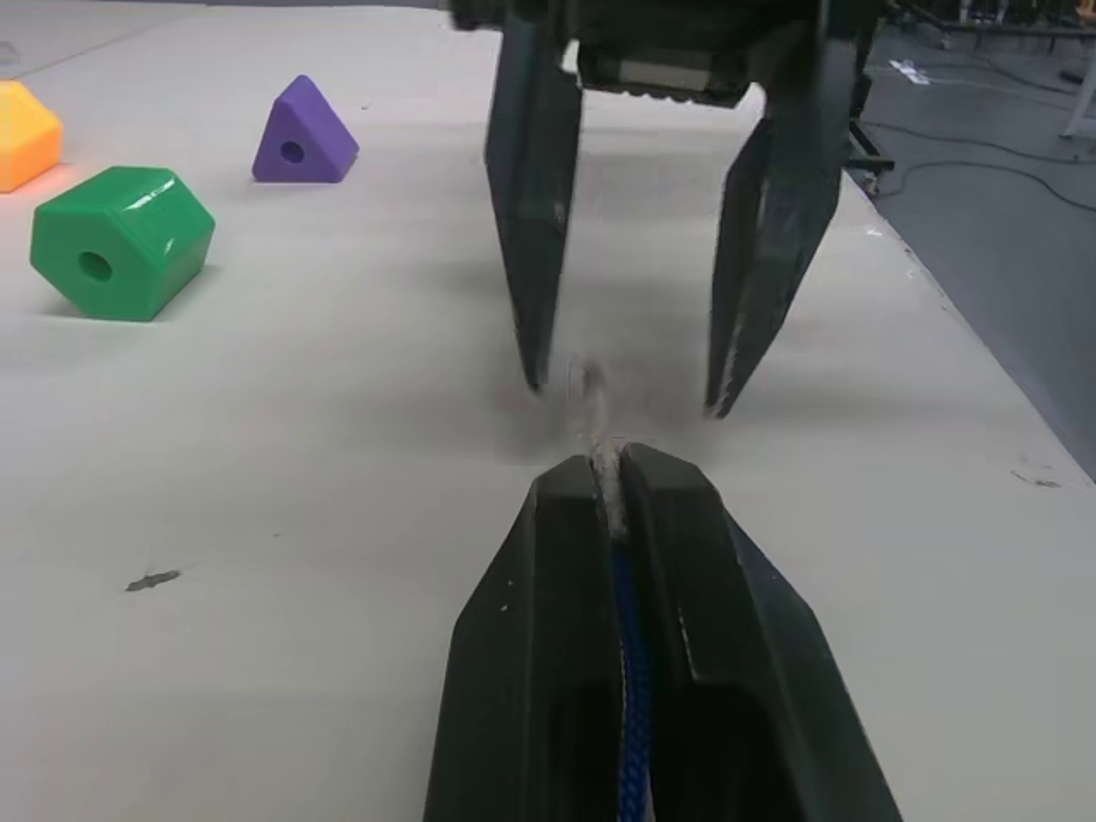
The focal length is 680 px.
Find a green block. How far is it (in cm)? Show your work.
Pixel: (120, 244)
Edges: (63, 296), (177, 177)
Apparent size = sqrt((177 - 63)^2 + (296 - 177)^2) = 165 px
Actual size: about 4.0 cm
Depth = focal length * actual size / apparent size = 680 * 4.0 / 165 = 16.5 cm
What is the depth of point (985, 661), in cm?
10.0
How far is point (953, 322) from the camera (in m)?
0.173
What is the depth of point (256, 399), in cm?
14.4
